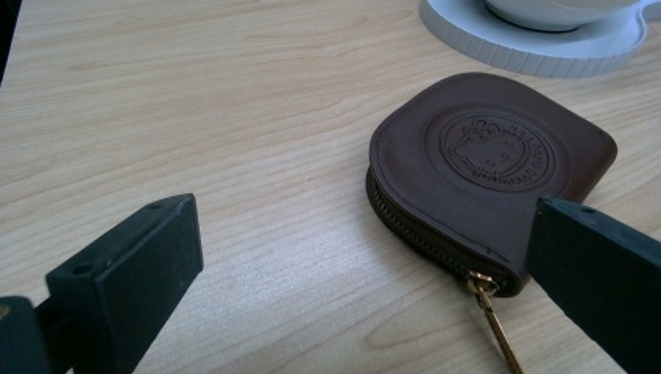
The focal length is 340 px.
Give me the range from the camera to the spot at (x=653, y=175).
From where the picture was taken, the spot at (x=653, y=175) is about 180 mm away.
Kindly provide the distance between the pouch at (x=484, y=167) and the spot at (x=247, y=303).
The pouch at (x=484, y=167) and the spot at (x=247, y=303) are 111 mm apart.
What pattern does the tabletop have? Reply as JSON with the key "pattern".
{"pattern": "wood grain"}
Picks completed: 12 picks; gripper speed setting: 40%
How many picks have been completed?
12 picks have been completed.
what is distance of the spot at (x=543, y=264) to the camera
The spot at (x=543, y=264) sits 85 mm from the camera.
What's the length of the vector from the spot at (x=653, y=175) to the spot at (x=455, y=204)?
The straight-line distance between the spot at (x=653, y=175) and the spot at (x=455, y=204) is 134 mm.
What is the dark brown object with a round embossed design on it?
It is a small zippered pouch or wallet.
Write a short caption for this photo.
A dark brown zippered pouch lies on a light wooden table between two dark gripper fingers.
